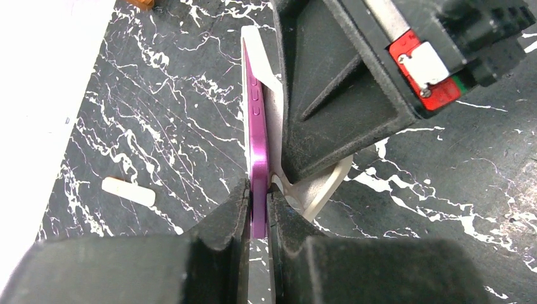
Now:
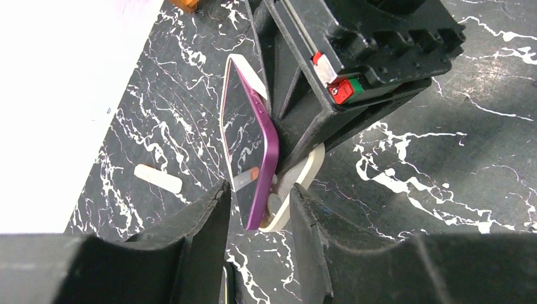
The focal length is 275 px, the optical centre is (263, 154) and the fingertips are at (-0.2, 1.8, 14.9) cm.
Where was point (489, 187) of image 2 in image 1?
[469, 180]
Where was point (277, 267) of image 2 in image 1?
[263, 276]
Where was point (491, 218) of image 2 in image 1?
[473, 212]
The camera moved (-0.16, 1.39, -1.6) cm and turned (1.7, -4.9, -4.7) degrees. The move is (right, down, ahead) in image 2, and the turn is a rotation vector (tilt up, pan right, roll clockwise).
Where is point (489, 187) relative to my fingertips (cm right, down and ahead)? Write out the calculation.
In image 1: (469, 180)
Lens distortion: small
Without the rotation = (469, 180) rotated by (-1.7, 4.9, 4.7) degrees = (506, 210)
Parallax in y = 210 - 187 = 23 px
Pixels from centre = 210 - 154 = 56 px
Depth = (focal length * move down - pixels from centre * move ahead) / parallax = (275 * 1.39 - 56 * (-1.6)) / 23 = (382.25 - (-89.6)) / 23 = 471.85 / 23 = 20.5 cm
Right of the camera ~ 17.1 cm
Down from the camera ~ 2.5 cm
From the fingertips = (right, down, depth) - fingertips = (17.1, 2.5, 20.5) - (-0.2, 1.8, 14.9) = (17.3, 0.7, 5.6) cm
Between the fingers? no
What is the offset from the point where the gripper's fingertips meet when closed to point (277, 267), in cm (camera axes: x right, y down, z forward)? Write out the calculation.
In image 1: (263, 276)
Lens distortion: small
Without the rotation = (263, 276) rotated by (-1.7, 4.9, 4.7) degrees = (276, 287)
Parallax in y = 287 - 267 = 20 px
Pixels from centre = 287 - 154 = 133 px
Depth = (focal length * move down - pixels from centre * move ahead) / parallax = (275 * 1.39 - 133 * (-1.6)) / 20 = (382.25 - (-212.8)) / 20 = 595.05 / 20 = 29.8 cm
Right of the camera = (x - centre x) * depth / focal length = (277 - 263) * 29.8 / 275 = 1.5 cm
Down from the camera = (y - centre y) * depth / focal length = (267 - 154) * 29.8 / 275 = 12.2 cm
From the fingertips = (right, down, depth) - fingertips = (1.5, 12.2, 29.8) - (-0.2, 1.8, 14.9) = (1.7, 10.4, 14.9) cm
Between the fingers? no
